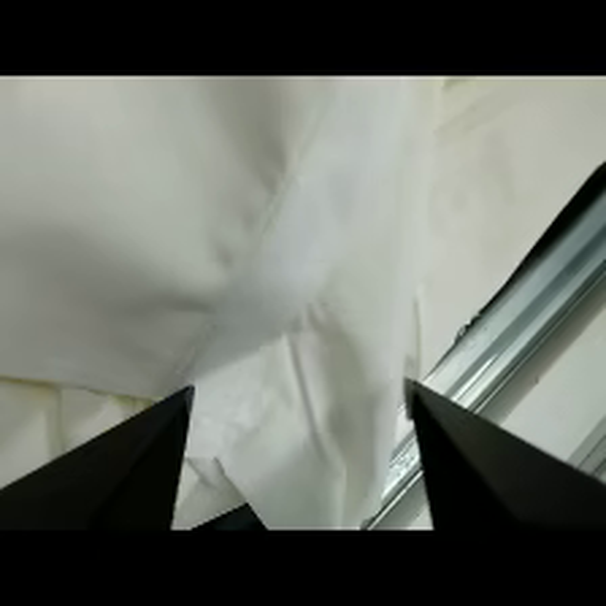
Comparing how far the surface at (x=63, y=144) and the surface at (x=555, y=155) are from the camera, the nearer is the surface at (x=63, y=144).
In camera coordinates, the surface at (x=377, y=128) has a depth of twenty-three centimetres.
From the lens, the surface at (x=196, y=255) is about twenty-one centimetres away.
The camera is separated from the surface at (x=101, y=220) by nineteen centimetres.
Seen from the camera, the surface at (x=520, y=317) lies at a depth of thirty centimetres.
The straight-line distance between the surface at (x=377, y=128) and the surface at (x=520, y=317) is twelve centimetres.
The range from the camera to the surface at (x=17, y=169) is eighteen centimetres.
